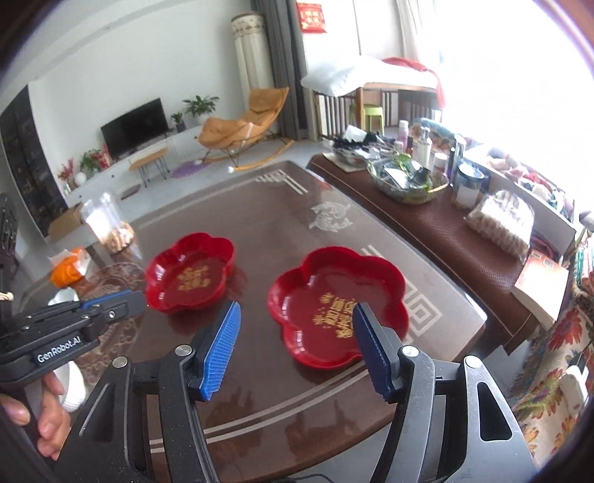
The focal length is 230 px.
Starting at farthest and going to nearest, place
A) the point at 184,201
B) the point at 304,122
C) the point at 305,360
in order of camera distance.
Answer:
the point at 304,122 > the point at 184,201 > the point at 305,360

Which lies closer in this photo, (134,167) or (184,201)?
(184,201)

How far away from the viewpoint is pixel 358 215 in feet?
1.536

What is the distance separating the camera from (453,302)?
0.281 meters

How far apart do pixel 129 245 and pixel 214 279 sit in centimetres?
34.4

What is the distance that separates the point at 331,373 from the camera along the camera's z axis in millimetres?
246

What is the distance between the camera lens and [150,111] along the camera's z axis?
6.660 feet

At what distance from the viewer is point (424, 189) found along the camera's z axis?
505mm

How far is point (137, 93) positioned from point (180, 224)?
273.7 cm

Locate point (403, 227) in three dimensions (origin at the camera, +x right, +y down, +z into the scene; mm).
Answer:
(294, -48, 558)

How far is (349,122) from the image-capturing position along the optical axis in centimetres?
195.4

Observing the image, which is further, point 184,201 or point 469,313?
point 184,201

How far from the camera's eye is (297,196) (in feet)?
1.806

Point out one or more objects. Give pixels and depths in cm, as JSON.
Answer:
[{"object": "low brown side bench", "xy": [427, 238], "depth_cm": 50.2}]

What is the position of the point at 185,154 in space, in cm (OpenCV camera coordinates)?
(-132.7, -112.2, 245.0)

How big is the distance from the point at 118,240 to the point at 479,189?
101.9cm

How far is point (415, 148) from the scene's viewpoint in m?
0.760

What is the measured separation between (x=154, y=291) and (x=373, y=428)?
1.284ft
